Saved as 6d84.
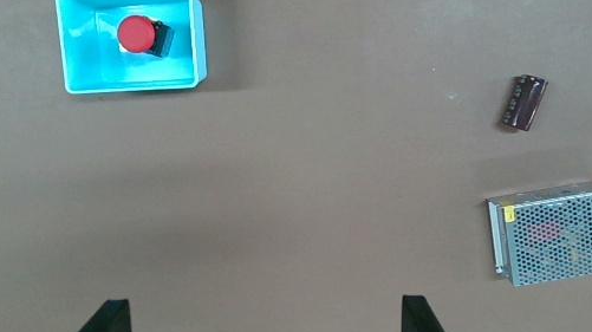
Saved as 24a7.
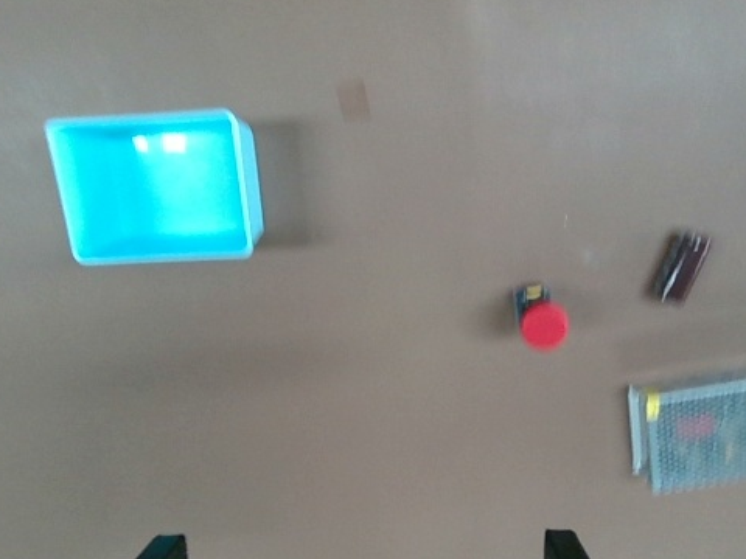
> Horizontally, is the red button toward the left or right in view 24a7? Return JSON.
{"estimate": "right"}
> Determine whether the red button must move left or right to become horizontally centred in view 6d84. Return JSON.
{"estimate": "right"}
